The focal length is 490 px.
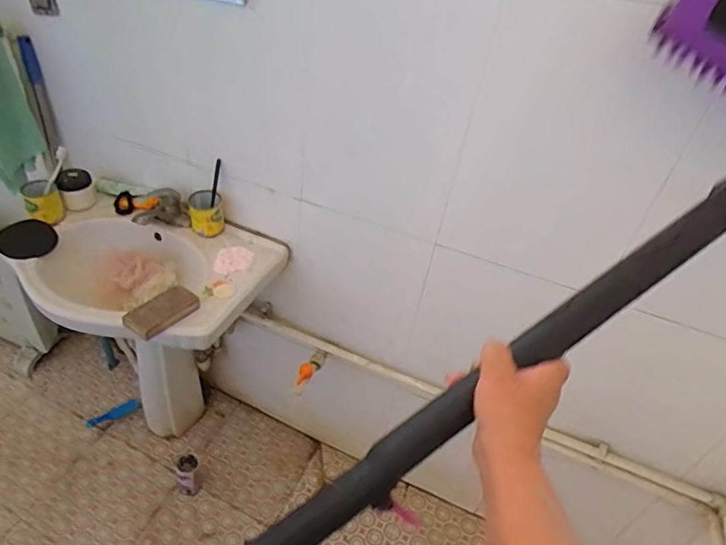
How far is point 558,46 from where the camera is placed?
822 millimetres

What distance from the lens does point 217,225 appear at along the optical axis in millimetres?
1181

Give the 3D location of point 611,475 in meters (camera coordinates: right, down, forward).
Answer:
(0.558, 0.459, 1.175)

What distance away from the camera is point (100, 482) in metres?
1.484

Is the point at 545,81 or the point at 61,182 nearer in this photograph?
the point at 545,81

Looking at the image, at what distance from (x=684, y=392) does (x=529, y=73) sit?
681mm

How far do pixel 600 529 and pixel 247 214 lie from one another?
1163mm

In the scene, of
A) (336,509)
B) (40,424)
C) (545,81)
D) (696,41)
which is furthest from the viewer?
(40,424)

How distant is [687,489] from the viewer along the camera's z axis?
3.653 ft

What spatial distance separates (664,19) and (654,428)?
2.736 feet

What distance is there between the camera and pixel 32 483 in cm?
146.0

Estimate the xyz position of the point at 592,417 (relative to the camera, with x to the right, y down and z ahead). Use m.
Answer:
(0.501, 0.319, 1.140)

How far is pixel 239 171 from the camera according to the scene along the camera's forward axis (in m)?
1.132

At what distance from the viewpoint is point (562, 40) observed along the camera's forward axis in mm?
817

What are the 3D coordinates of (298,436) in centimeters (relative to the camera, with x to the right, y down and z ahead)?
(-23.2, 57.9, 173.2)

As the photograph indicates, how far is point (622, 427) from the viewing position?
1.123m

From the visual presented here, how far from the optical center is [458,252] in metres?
1.045

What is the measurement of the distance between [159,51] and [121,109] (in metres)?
0.181

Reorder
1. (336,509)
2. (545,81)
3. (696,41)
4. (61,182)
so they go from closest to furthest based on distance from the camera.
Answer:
1. (336,509)
2. (696,41)
3. (545,81)
4. (61,182)

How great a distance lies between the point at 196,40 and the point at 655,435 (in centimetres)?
142.4

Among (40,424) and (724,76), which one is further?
(40,424)

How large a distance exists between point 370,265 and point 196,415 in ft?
2.950

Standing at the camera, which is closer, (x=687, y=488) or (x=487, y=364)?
(x=487, y=364)
